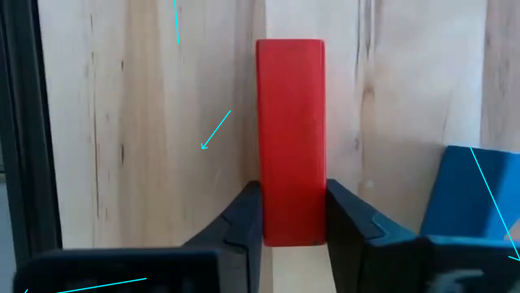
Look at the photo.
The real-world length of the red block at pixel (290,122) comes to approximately 7 cm.
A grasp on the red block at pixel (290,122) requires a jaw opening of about 2 cm.
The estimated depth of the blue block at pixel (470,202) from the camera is 9 cm.
